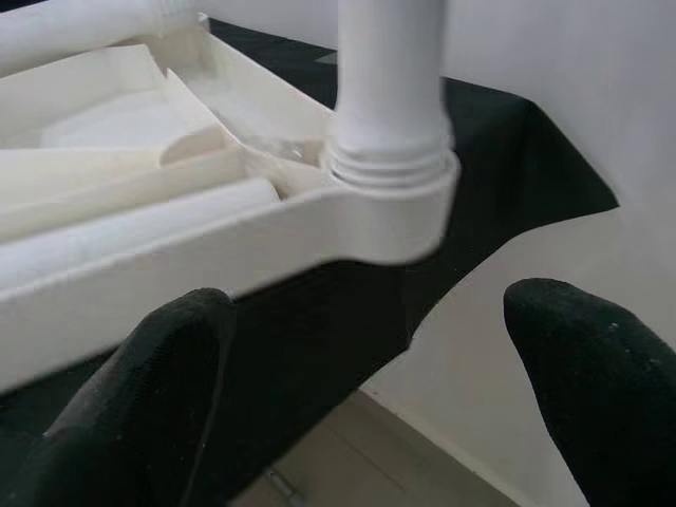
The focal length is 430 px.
| distant one of pixel (94, 424), pixel (176, 305) | pixel (176, 305) |
| Euclidean pixel (546, 391)–pixel (176, 305) (cm) | 7 |
| far object pixel (296, 479) vs pixel (580, 369) | pixel (296, 479) |
| measured depth of pixel (615, 447) (cm) | 7 |
| pixel (144, 371) range from camera (cm) | 6 |
| distance camera to pixel (546, 391) (cm) | 8 |
